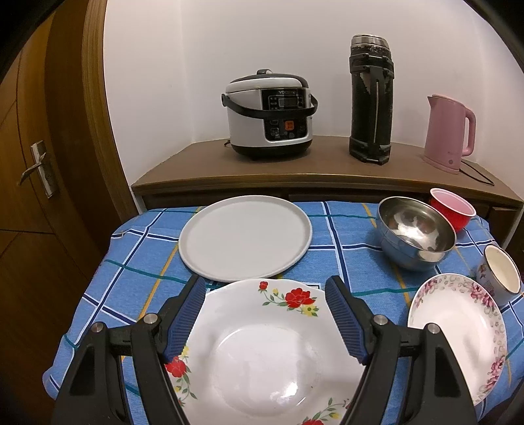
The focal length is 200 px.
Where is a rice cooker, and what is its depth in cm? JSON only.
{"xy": [271, 108], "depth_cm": 36.4}
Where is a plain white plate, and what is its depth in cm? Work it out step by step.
Pixel: (250, 236)
Opposite edges: (178, 247), (311, 229)
Size in the image = sqrt((311 - 178)^2 + (247 - 229)^2) = 134 px
True size: about 20.0 cm
Distance from the camera = focal length * true size / size in the image = 200 * 20.0 / 134 = 29.9 cm
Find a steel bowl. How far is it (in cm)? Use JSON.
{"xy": [417, 236], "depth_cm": 23.7}
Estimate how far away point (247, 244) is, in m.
0.285
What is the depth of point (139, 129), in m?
0.412
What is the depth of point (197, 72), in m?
0.563
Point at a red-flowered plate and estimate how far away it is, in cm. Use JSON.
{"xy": [264, 356], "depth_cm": 15.5}
